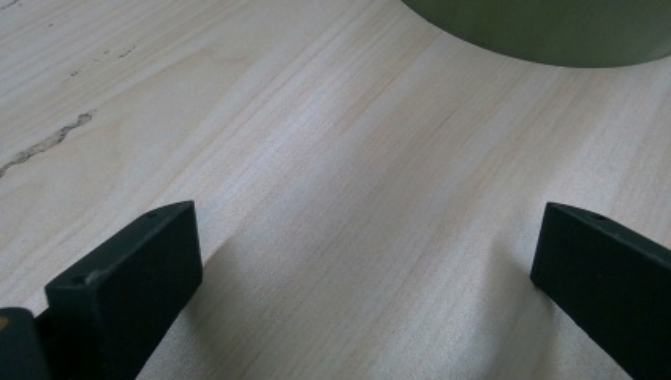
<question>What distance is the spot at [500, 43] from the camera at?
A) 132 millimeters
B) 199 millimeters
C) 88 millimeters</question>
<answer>A</answer>
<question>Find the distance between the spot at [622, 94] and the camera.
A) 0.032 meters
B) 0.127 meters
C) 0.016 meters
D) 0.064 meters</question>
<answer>B</answer>
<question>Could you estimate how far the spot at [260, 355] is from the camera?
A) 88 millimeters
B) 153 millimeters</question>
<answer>A</answer>
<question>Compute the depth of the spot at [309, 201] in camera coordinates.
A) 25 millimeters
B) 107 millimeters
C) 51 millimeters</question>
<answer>B</answer>
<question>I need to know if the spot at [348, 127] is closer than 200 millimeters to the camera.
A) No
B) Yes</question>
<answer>B</answer>
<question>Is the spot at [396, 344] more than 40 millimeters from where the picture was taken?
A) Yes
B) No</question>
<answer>A</answer>
